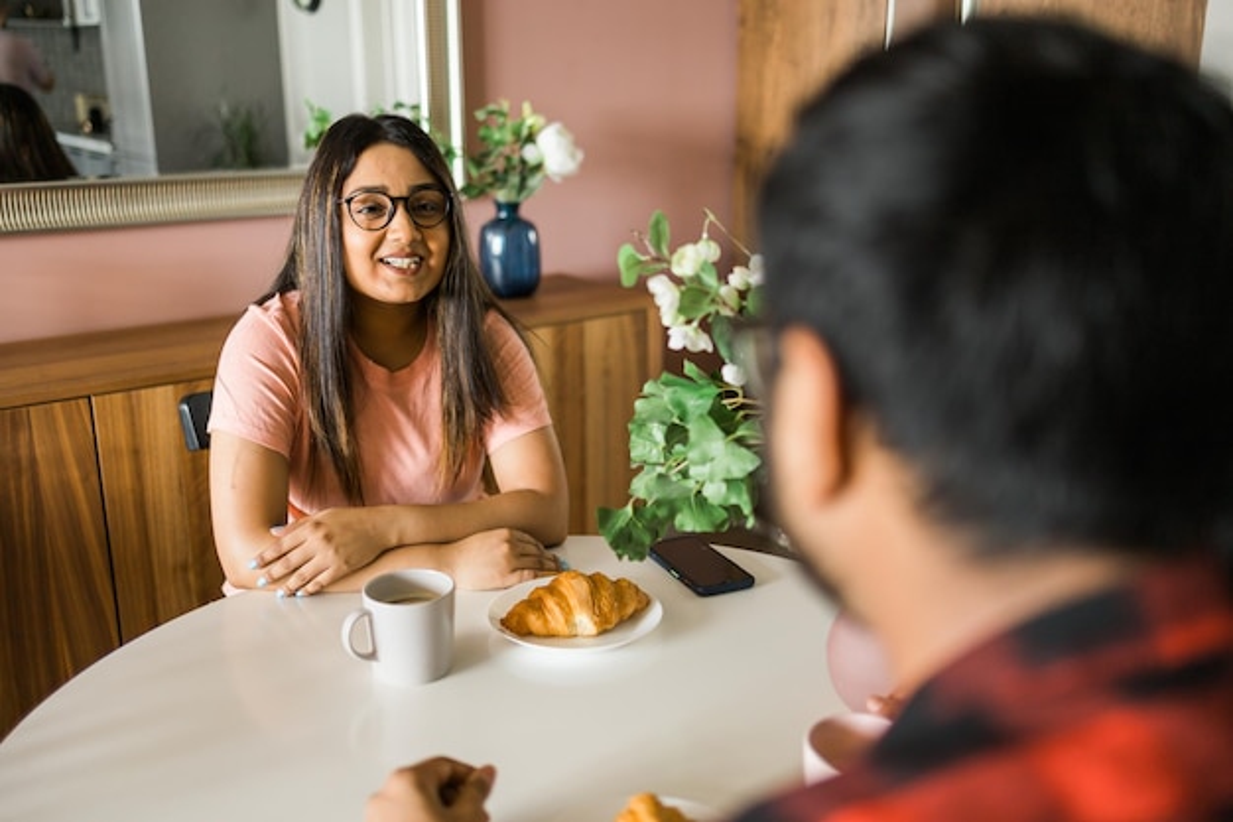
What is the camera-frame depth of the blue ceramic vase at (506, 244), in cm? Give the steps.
Opposite edges: (506, 202), (513, 299)
Actual size parallel to the image plane ≈ 24.4 cm
Size in pixels = √((513 - 506)² + (299 - 202)²) = 97 px
Focal length ≈ 1100 px
Distance = focal length · actual size / size in pixels = 1100 · 24.4 / 97 = 276.7 cm
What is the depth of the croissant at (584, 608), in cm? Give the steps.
Opposite edges: (512, 606), (648, 605)
Actual size parallel to the image plane ≈ 15.0 cm
Size in pixels = √((648 - 512)² + (606 - 605)²) = 136 px
Distance = focal length · actual size / size in pixels = 1100 · 15.0 / 136 = 121.3 cm
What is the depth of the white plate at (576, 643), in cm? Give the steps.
Opposite edges: (488, 609), (662, 618)
Actual size parallel to the image plane ≈ 19.2 cm
Size in pixels = √((662 - 488)² + (618 - 609)²) = 174 px
Distance = focal length · actual size / size in pixels = 1100 · 19.2 / 174 = 121.4 cm
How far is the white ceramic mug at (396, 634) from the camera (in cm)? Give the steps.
Opposite edges: (400, 570), (399, 685)
Actual size parallel to the image plane ≈ 11.6 cm
Size in pixels = √((400 - 399)² + (685 - 570)²) = 115 px
Distance = focal length · actual size / size in pixels = 1100 · 11.6 / 115 = 111.0 cm
